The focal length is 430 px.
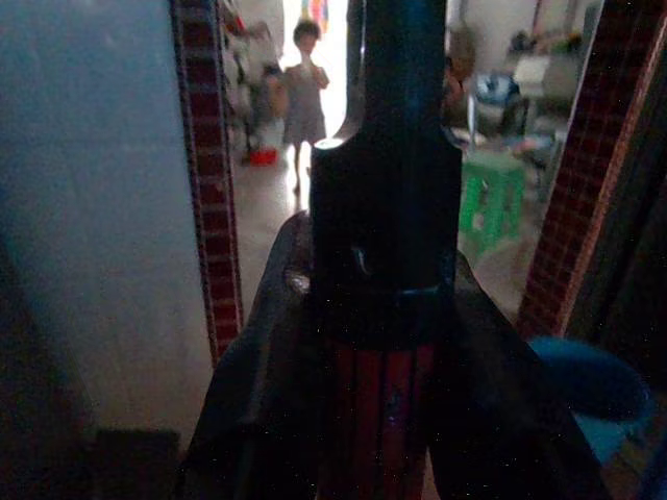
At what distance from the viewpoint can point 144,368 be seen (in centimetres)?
84.9

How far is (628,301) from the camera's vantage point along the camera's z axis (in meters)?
1.074

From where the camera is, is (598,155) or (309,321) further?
(598,155)

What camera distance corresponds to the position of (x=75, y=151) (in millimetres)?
647

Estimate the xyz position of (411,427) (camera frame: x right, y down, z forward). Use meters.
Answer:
(0.012, 0.029, 0.069)

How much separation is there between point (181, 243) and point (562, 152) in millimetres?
941

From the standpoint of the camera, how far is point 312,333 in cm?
6.6

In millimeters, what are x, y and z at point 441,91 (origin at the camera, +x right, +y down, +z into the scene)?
(15, -23, 61)

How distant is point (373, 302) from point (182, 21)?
0.653m

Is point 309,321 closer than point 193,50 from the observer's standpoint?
Yes

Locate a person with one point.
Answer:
(303, 90)

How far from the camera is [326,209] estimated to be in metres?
0.062

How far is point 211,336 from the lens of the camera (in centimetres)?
82.2

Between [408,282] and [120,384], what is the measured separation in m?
0.952

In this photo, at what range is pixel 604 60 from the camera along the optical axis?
93.9 cm

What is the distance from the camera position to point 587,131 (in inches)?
38.95

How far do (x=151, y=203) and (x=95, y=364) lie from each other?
1.186 ft

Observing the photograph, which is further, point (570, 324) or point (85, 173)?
point (570, 324)
